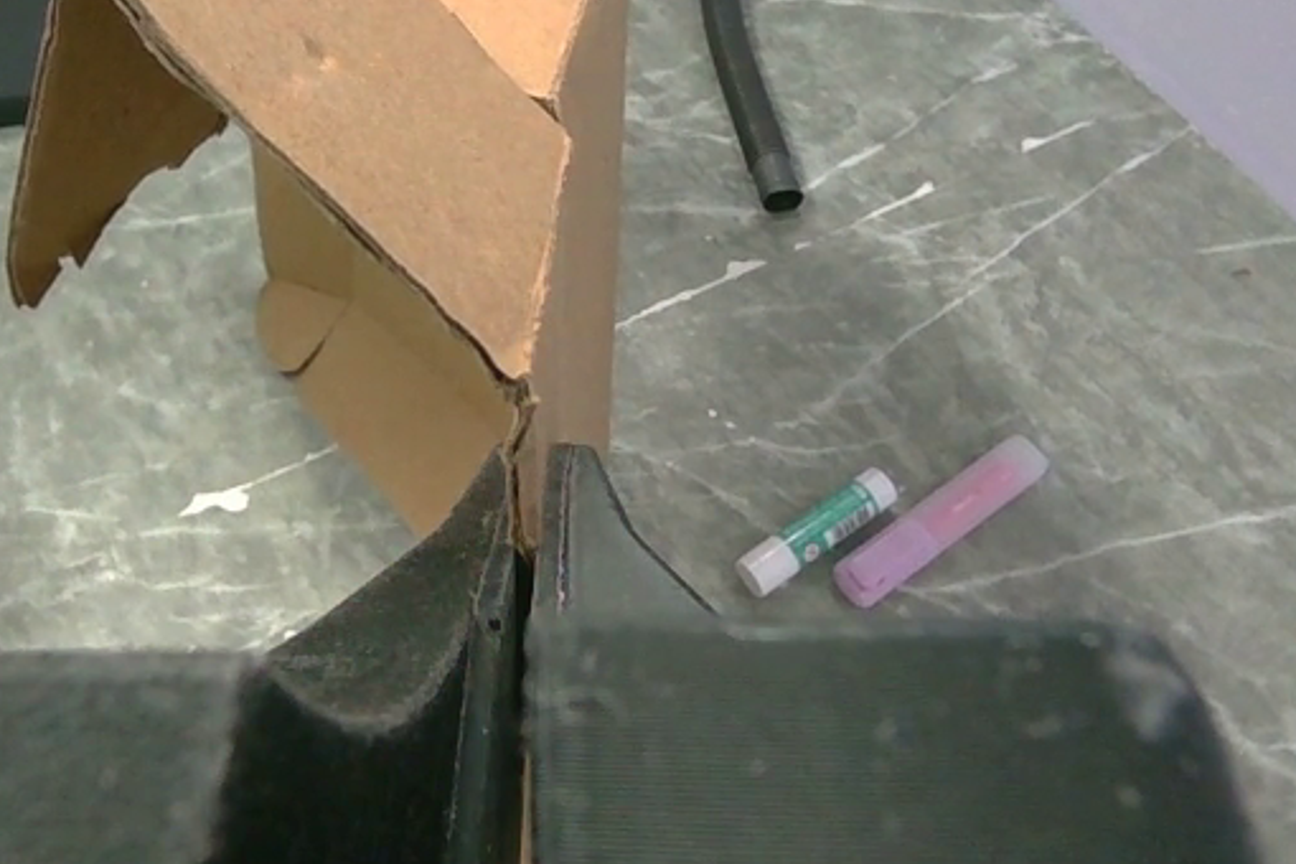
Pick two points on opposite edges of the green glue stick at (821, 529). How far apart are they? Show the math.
Real size ≈ 8.3 cm
Endpoints: (746, 581), (890, 482)
Apparent size = sqrt((890 - 746)^2 + (581 - 482)^2) = 175 px
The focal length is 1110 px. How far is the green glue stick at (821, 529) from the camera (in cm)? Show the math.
Distance = focal length * real size / apparent size = 1110 * 8.3 / 175 = 52.6 cm
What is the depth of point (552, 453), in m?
0.133
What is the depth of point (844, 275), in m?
0.598
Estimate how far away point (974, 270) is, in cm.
59.5
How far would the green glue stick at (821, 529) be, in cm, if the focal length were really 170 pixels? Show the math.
Distance = focal length * real size / apparent size = 170 * 8.3 / 175 = 8.1 cm
